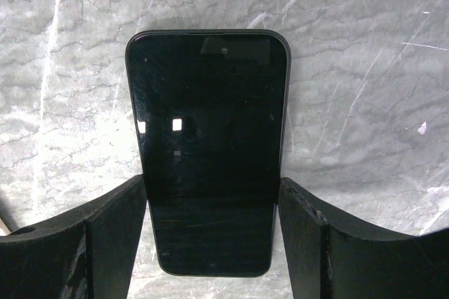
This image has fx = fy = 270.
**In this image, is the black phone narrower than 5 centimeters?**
No.

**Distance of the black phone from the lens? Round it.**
Around 12 centimeters.

